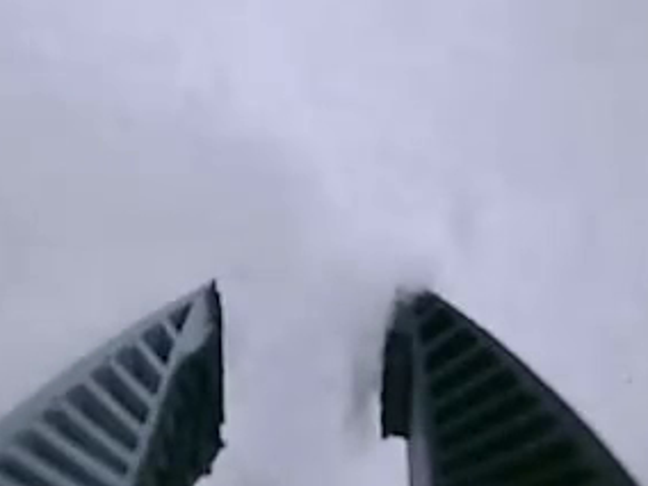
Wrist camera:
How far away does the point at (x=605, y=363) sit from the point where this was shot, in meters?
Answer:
The camera is 0.149 m from the point at (x=605, y=363).
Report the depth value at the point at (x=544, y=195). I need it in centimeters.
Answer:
Close to 14.1 cm.
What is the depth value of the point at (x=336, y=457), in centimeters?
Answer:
It's roughly 15.4 cm from the lens.
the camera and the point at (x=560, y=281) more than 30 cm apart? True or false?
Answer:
false
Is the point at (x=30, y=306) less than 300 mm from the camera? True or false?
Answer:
true
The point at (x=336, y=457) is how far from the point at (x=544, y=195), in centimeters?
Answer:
Approximately 4.9 cm.
